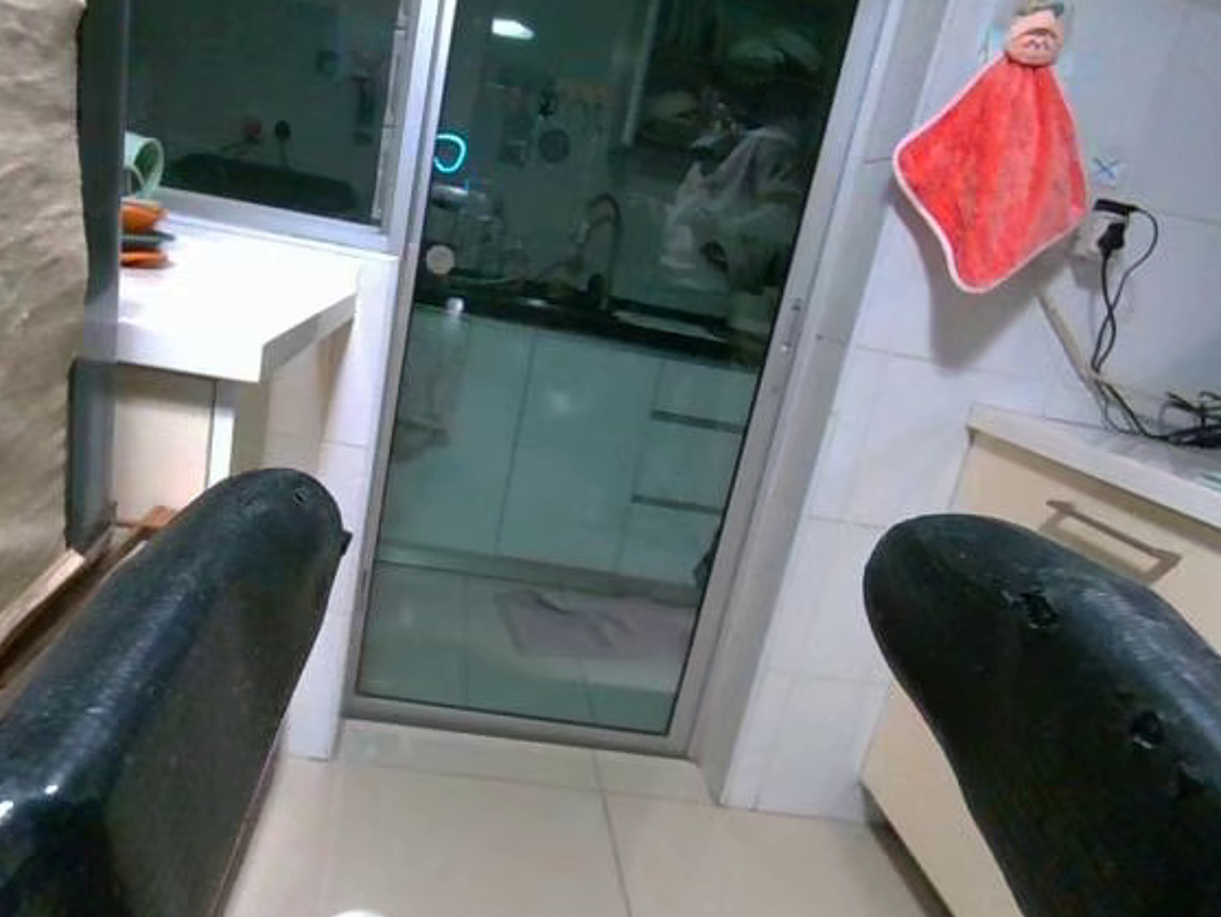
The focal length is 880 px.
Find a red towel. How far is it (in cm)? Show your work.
Pixel: (992, 169)
Endpoints: (955, 99), (1082, 220)
Span in pixels = sqrt((1082 - 955)^2 + (220 - 99)^2) = 175 px
Actual span ≈ 22.2 cm
Distance from the camera = focal length * actual span / span in pixels = 880 * 22.2 / 175 = 111.6 cm
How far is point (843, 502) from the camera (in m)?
1.27
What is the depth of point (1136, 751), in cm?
6.4
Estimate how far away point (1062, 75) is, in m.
1.10
